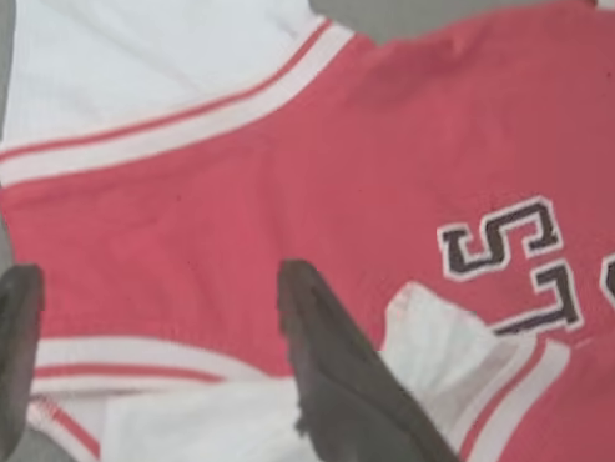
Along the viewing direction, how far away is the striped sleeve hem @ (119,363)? 17.1 centimeters
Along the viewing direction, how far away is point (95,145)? 20.3 centimeters
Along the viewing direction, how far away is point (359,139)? 25.7 centimeters
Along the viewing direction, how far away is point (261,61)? 25.8 centimeters
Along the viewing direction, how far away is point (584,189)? 29.8 centimeters
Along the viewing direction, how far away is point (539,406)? 21.8 centimeters
